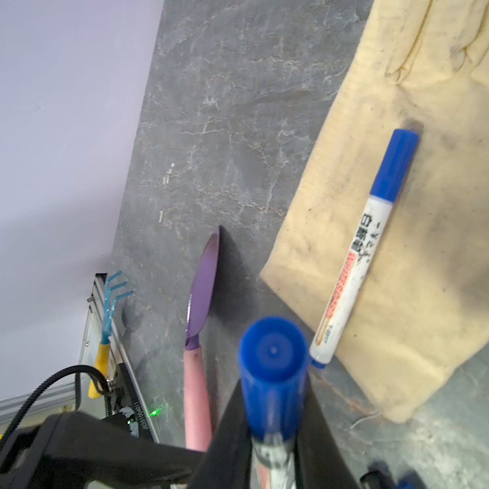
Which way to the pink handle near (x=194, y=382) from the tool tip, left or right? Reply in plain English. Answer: The side of the gripper that the pink handle near (x=194, y=382) is on is the left.
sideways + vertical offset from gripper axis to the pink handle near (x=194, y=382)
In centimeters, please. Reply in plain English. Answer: The alignment correction needed for the pink handle near (x=194, y=382) in the gripper's frame is 6.9 centimeters to the left and 14.2 centimeters down.
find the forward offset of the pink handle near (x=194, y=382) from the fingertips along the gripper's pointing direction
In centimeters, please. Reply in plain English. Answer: The approach depth from the fingertips to the pink handle near (x=194, y=382) is about 11.0 centimeters.
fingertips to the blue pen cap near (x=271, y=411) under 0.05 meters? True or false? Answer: true
